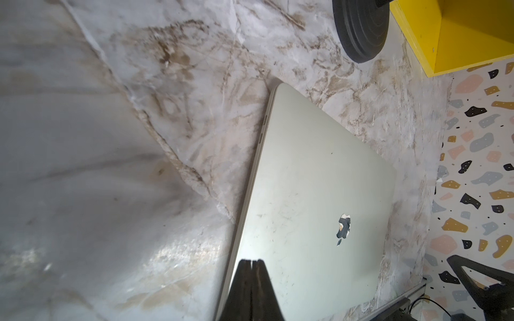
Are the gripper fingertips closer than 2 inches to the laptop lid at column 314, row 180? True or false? false
